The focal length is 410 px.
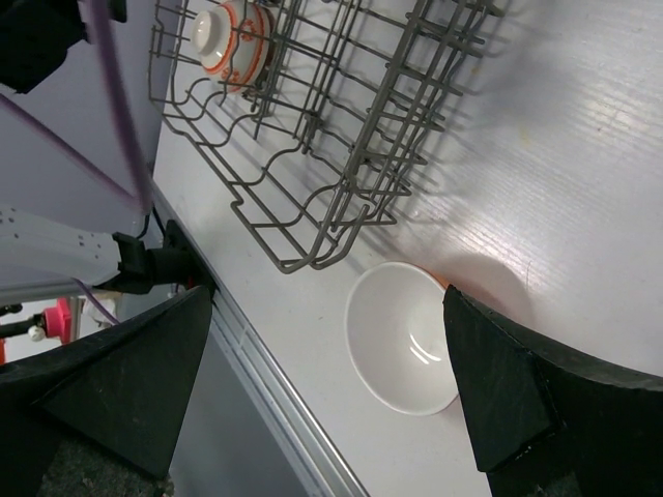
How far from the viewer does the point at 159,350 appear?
108 millimetres

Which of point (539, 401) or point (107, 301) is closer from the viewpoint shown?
point (539, 401)

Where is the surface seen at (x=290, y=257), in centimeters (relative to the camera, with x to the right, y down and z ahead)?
(-6.0, 1.3, 50.1)

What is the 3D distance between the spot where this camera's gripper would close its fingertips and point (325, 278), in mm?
306

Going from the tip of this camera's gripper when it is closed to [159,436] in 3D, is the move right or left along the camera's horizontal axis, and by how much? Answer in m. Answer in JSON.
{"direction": "left", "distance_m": 0.043}

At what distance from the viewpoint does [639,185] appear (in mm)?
240

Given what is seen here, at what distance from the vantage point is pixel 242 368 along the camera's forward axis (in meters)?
0.598

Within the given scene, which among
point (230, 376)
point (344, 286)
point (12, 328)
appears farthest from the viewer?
point (12, 328)

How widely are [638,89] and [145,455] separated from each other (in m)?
0.300

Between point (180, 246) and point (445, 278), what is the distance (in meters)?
0.527

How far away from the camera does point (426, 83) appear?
0.284 m

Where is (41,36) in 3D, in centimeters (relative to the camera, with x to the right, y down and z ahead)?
(-19.1, -13.5, 25.9)

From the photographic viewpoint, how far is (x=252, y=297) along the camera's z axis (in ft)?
1.878

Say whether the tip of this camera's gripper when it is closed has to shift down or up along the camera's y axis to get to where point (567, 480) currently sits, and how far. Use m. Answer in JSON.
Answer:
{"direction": "down", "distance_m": 0.023}

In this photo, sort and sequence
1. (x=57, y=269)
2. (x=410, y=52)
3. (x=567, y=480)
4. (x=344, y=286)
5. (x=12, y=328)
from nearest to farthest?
1. (x=567, y=480)
2. (x=410, y=52)
3. (x=344, y=286)
4. (x=57, y=269)
5. (x=12, y=328)

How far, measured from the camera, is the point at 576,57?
26.1 centimetres

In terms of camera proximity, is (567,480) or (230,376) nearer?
(567,480)

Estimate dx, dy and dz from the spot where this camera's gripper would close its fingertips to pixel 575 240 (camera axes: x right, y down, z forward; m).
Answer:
(0.161, -0.022, 0.118)

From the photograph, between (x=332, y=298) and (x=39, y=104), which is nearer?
(x=332, y=298)

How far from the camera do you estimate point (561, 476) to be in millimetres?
71

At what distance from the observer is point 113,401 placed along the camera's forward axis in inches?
3.43

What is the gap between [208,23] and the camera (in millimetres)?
468

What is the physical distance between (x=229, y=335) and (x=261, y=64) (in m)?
0.389

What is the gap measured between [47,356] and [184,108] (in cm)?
70.0

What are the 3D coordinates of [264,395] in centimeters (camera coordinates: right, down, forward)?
(-10.3, 20.5, 55.9)

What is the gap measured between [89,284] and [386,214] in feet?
1.513

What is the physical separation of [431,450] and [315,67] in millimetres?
402
